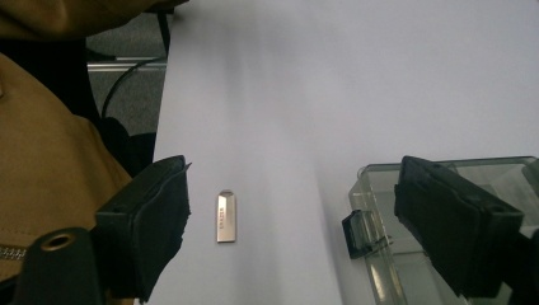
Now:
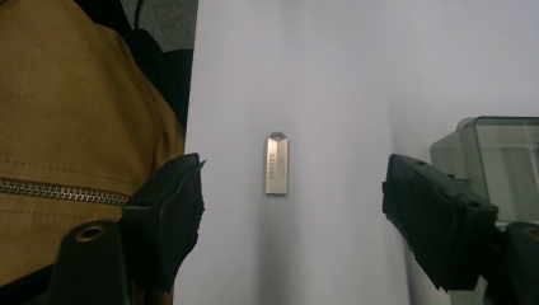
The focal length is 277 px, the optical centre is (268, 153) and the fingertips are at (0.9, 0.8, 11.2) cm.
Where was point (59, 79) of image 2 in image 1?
[35, 156]
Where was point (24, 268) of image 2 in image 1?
out of view
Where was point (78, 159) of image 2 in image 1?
[43, 223]
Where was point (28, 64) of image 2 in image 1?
[10, 145]
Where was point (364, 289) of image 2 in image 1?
out of view
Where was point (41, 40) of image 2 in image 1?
[24, 126]
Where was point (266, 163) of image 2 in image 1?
[217, 215]
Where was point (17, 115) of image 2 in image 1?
out of view
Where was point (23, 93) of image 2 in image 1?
[2, 168]
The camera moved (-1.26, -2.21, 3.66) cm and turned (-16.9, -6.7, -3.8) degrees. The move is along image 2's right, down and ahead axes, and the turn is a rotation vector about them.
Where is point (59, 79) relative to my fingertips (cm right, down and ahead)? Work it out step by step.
In image 1: (35, 156)
Lens distortion: small
Without the rotation = (35, 156) rotated by (16.9, 6.7, 3.8) degrees = (79, 61)
Shift in x = 79 - 59 = 20 px
Pixels from centre = 79 - 268 = -189 px
Depth = (focal length · move right - pixels from centre · move ahead) / shift = (277 · (-1.26) - (-189) · 3.66) / 20 = (-349.02 - (-691.74)) / 20 = 342.72 / 20 = 17.1 cm
Right of the camera ≈ -13.1 cm
Down from the camera ≈ -4.6 cm
From the fingertips = (right, down, depth) - fingertips = (-13.1, -4.6, 17.1) - (0.9, 0.8, 11.2) = (-14.0, -5.4, 5.9) cm
Between the fingers? no
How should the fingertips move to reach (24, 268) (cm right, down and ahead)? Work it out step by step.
In image 1: out of view, so can't triangulate
Depth by eye ≈ 12.7 cm
Right of the camera = (x - centre x) · depth / focal length = (24 - 268) · 12.7 / 277 = -11.2 cm
Down from the camera = (y - centre y) · depth / focal length = (268 - 153) · 12.7 / 277 = 5.3 cm
From the fingertips = (right, down, depth) - fingertips = (-11.2, 5.3, 12.7) - (0.9, 0.8, 11.2) = (-12.1, 4.5, 1.5) cm
Between the fingers? no
